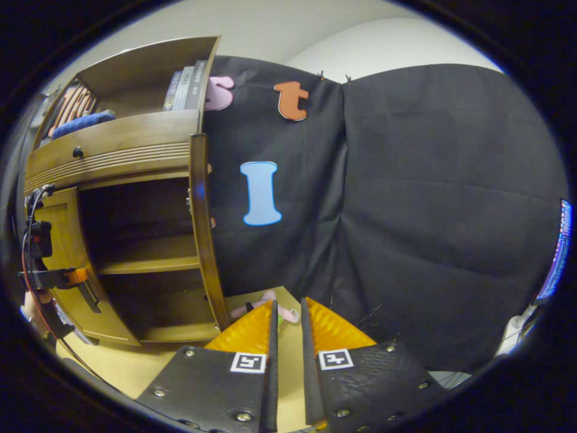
Compared with pixel <196, 312>, is pixel <325, 142> closer to the camera? Return JSON. Answer: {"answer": false}
How far back from the lens is pixel <293, 316>, in cm? Return JSON. Answer: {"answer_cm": 63.4}
I'd like to know the distance between pixel <262, 92> and pixel <196, 312>. (Unit: cm) Return JSON. Answer: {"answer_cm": 116.7}
Pixel <262, 92> or pixel <184, 191>, farther from camera? Return JSON. Answer: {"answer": "pixel <262, 92>"}
Tell me how far it is between pixel <251, 82> and pixel <381, 106>. (Unit: cm) Return JSON. Answer: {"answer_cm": 67.1}
